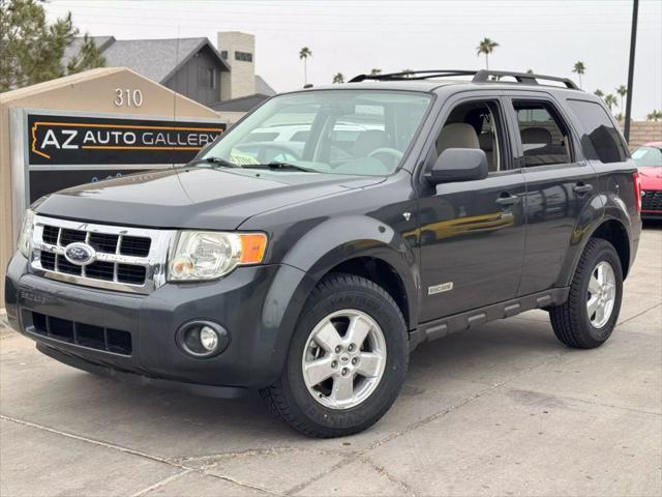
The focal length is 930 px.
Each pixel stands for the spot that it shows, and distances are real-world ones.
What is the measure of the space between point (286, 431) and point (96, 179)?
12.9 ft

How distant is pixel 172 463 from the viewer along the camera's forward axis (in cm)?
428

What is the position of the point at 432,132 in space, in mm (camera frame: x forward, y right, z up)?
(5309, 580, 662)

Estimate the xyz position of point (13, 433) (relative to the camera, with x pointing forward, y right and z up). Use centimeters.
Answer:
(475, -161, -94)

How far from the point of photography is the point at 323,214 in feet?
14.9

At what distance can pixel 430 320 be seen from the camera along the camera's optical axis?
17.3ft

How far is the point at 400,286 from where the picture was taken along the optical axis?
4.96 metres

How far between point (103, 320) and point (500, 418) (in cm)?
217

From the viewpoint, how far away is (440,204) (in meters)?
5.18

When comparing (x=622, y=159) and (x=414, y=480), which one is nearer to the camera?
(x=414, y=480)

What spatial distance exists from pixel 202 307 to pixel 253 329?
10.0 inches

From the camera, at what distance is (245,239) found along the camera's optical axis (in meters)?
4.22

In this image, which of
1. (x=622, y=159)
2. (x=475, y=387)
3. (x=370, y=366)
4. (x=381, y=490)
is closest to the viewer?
(x=381, y=490)

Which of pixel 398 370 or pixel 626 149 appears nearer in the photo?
pixel 398 370

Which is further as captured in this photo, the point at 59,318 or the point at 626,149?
the point at 626,149

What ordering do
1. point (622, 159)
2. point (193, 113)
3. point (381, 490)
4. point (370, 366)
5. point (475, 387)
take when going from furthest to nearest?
point (193, 113), point (622, 159), point (475, 387), point (370, 366), point (381, 490)

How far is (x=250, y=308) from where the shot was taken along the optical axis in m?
4.18

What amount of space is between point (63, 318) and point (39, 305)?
7.6 inches

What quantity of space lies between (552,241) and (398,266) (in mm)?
1633

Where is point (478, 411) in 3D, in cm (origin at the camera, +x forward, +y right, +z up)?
(516, 82, -90)

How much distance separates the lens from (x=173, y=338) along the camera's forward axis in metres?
4.17

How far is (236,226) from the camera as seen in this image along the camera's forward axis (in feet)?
13.9

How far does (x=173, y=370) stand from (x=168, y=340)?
6.0 inches
